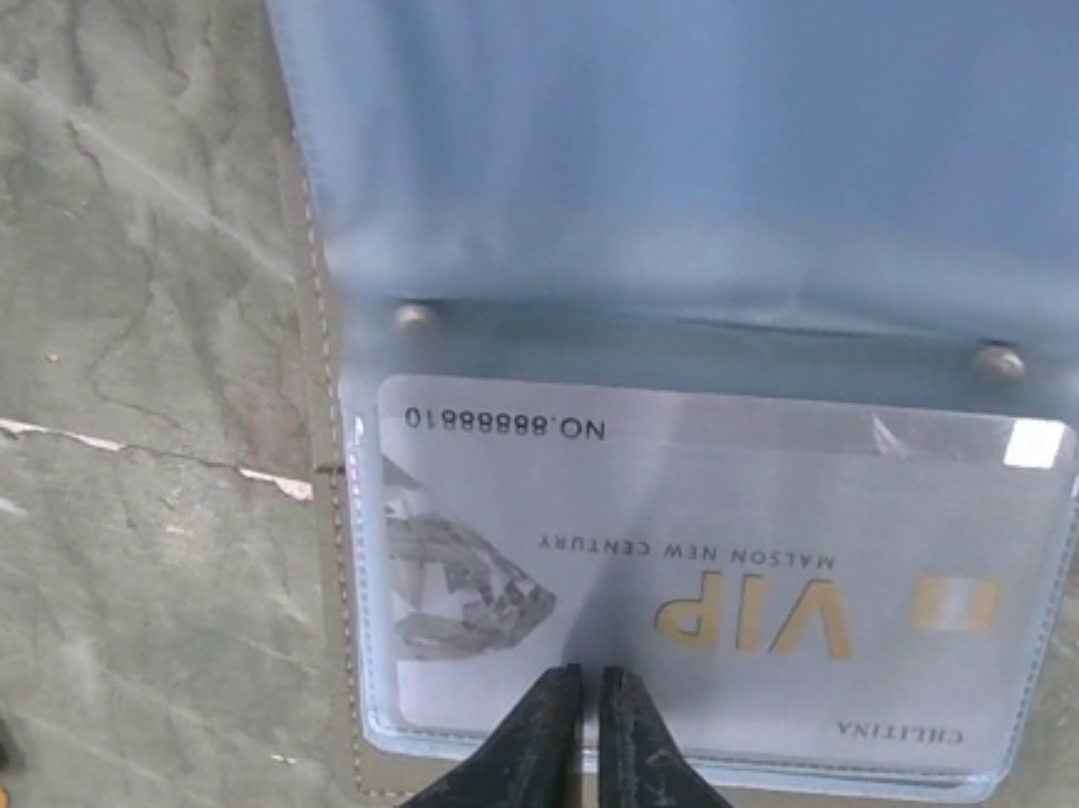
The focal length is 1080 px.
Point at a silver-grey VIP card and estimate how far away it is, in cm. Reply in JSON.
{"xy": [766, 548], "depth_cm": 14.0}
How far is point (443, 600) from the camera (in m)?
0.146
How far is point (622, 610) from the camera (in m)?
0.145
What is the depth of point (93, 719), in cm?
16.9
